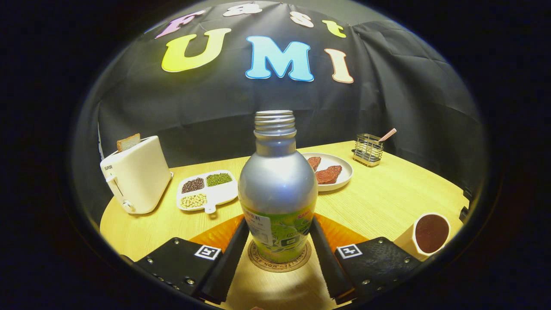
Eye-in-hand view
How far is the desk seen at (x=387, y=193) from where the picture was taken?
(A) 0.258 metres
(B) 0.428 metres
A
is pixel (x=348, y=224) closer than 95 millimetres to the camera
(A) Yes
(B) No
B
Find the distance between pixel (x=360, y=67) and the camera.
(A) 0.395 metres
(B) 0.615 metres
B
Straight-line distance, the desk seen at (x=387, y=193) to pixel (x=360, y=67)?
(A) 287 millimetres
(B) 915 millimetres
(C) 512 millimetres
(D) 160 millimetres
B
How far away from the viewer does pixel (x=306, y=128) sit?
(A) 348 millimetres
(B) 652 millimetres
B
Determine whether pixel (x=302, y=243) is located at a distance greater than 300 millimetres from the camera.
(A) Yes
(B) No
B
